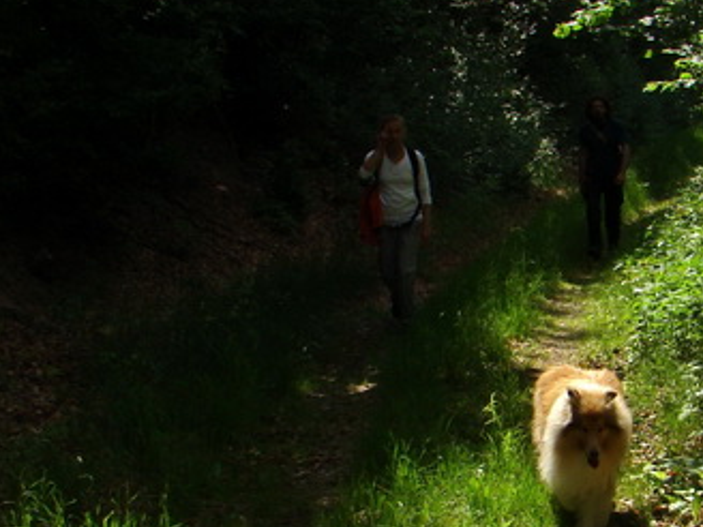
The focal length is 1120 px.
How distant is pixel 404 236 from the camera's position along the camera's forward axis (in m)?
10.5

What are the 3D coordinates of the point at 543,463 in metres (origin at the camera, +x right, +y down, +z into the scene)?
(1.15, 1.20, 6.55)

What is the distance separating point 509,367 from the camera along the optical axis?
9.54 meters

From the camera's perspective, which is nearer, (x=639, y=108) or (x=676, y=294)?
(x=676, y=294)

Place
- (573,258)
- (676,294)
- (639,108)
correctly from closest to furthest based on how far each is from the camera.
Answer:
(676,294), (573,258), (639,108)

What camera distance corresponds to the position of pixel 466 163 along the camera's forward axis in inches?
693

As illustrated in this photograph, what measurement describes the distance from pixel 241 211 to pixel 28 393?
5975 mm

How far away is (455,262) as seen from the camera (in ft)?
48.3

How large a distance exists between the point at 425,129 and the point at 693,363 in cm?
915

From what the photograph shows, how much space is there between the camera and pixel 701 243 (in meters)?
11.3

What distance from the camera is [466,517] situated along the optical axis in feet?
20.5

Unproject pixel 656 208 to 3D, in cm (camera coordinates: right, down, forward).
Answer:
(514, -94, 1845)

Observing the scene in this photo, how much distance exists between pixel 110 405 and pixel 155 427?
59 cm

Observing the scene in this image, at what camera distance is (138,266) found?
11977mm

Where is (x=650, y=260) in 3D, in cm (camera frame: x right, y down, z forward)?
(335, -5, 1226)

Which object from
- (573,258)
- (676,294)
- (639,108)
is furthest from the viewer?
(639,108)

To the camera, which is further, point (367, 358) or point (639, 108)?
point (639, 108)

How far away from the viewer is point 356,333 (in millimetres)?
10928

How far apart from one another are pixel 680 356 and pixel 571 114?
18.5m

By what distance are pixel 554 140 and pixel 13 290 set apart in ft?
52.9

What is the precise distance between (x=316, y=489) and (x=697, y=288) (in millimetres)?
3948

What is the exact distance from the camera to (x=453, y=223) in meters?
16.6
